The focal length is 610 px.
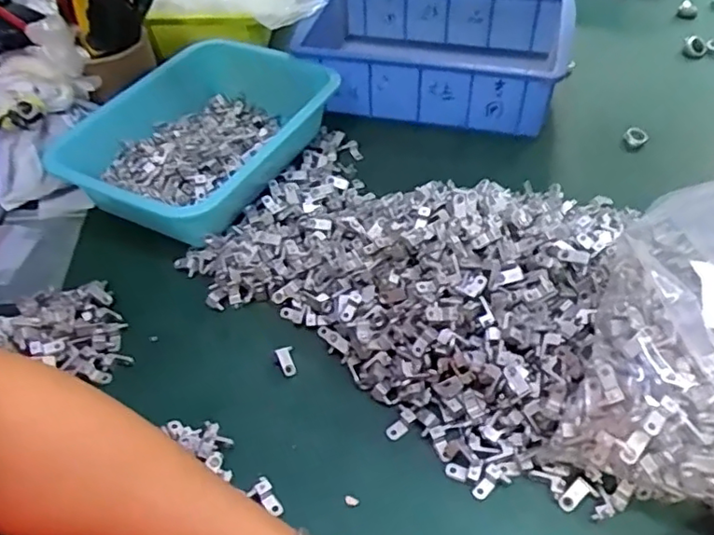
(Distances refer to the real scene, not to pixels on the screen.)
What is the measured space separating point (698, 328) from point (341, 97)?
0.471 m

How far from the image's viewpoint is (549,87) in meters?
0.634

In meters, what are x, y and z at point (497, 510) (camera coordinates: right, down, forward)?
(0.093, 0.160, 0.403)

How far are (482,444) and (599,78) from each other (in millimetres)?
553

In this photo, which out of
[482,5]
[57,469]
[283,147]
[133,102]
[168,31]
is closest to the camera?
[57,469]

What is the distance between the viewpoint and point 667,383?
359 mm

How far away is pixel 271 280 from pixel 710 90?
595mm

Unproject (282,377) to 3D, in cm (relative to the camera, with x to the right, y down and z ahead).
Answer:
(-5.9, 8.6, 48.1)

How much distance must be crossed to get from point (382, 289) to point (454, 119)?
29.9 centimetres

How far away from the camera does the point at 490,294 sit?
0.462 m

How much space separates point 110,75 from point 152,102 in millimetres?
76

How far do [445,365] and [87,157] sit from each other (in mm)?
422

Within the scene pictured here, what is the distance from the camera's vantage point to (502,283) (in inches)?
18.26

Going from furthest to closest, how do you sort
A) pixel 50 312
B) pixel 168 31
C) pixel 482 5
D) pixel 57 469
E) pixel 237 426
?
1. pixel 168 31
2. pixel 482 5
3. pixel 50 312
4. pixel 237 426
5. pixel 57 469

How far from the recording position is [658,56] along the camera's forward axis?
0.790 metres

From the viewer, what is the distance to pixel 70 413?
0.311 metres

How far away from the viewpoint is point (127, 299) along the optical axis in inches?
21.62

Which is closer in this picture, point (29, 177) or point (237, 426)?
point (237, 426)

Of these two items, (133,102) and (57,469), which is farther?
(133,102)

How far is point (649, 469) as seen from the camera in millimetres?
362

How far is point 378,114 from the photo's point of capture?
2.392ft

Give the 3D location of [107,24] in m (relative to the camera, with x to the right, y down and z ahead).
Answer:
(-0.276, -0.270, 0.677)

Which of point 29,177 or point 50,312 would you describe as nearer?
point 50,312
